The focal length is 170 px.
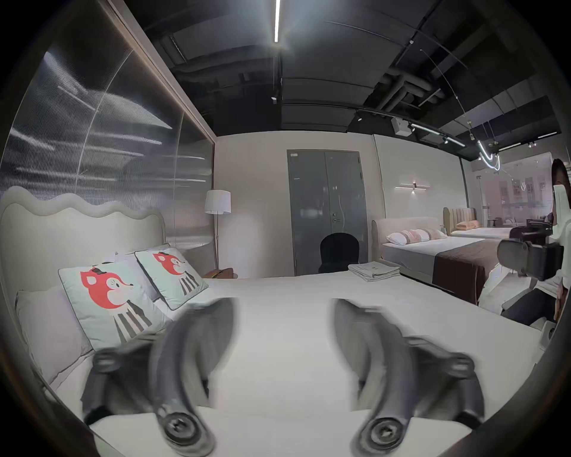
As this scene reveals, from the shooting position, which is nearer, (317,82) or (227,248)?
(317,82)

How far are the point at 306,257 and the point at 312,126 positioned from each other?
97.52 inches

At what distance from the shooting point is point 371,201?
2.988m

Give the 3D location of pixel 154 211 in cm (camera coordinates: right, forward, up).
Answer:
(-118.3, 122.4, 15.3)

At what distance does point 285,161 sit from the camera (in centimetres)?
291.6

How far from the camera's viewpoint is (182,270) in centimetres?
94.7

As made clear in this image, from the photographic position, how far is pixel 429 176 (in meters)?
3.025

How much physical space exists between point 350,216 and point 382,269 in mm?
1976

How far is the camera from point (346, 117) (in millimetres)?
2475

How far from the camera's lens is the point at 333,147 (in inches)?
116.26

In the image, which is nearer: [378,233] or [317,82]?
[317,82]

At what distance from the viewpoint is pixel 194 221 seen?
215.1 cm

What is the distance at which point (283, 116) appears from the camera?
8.255 ft

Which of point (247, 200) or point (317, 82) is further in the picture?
point (247, 200)

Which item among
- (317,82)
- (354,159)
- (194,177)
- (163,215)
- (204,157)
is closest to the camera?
(163,215)

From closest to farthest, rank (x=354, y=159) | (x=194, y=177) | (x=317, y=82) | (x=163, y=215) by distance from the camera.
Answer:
(x=163, y=215) < (x=317, y=82) < (x=194, y=177) < (x=354, y=159)

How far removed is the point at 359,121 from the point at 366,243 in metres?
2.623

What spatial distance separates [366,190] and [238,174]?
2.420m

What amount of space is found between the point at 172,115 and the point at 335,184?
2786 millimetres

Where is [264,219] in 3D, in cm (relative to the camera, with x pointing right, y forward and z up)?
(-36.9, 289.4, 14.9)

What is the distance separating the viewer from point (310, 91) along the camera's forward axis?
1.864 m

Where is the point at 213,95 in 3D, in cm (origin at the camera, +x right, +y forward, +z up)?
(-152.1, 261.1, 278.3)

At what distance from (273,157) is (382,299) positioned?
2823 mm
